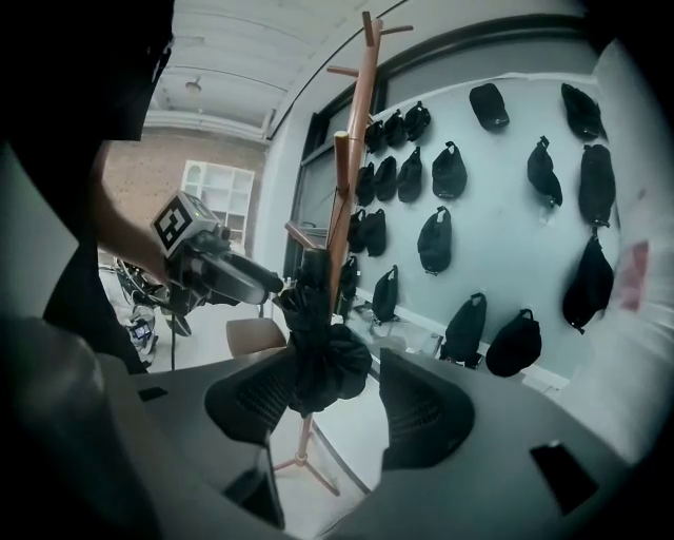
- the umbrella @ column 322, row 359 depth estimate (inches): 8.4
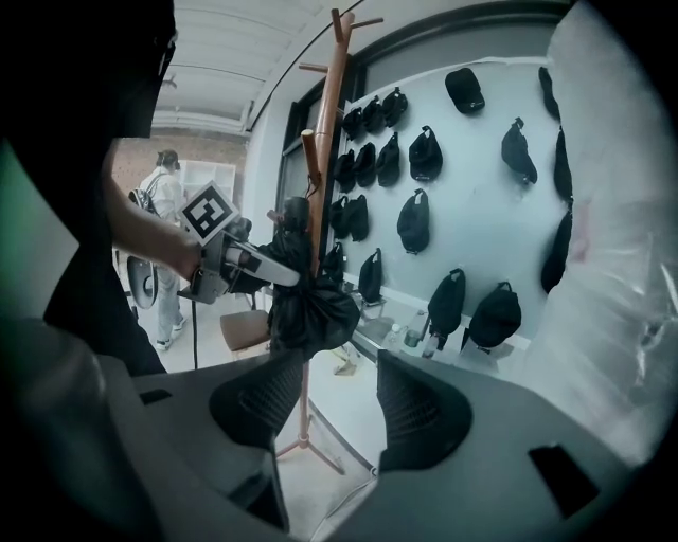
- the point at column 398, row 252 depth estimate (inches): 29.7
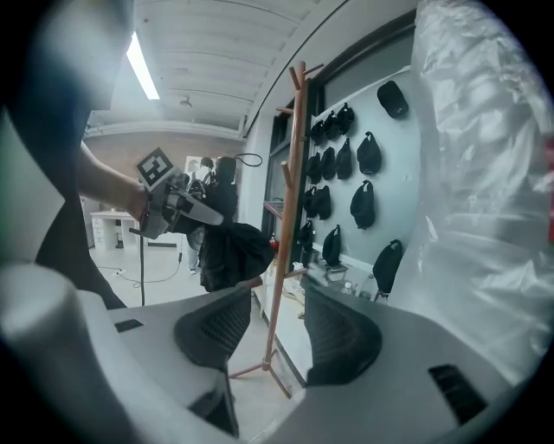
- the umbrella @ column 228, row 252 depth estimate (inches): 9.1
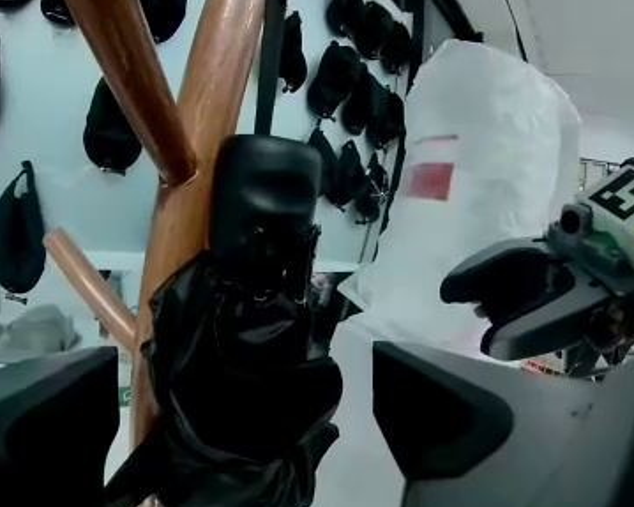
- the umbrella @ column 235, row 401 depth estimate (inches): 3.7
